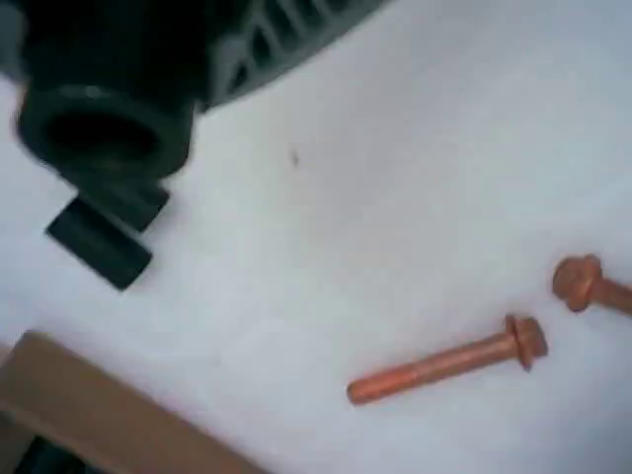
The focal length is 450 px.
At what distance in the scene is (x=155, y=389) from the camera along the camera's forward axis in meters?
0.273

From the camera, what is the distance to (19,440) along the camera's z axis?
245mm

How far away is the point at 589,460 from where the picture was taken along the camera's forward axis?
0.960 ft

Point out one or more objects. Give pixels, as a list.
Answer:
- held sleeve (104, 128)

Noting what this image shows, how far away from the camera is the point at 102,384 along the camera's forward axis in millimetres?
268

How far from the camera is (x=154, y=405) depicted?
0.878 ft

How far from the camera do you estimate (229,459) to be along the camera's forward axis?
0.259 metres

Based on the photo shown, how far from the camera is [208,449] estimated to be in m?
0.259
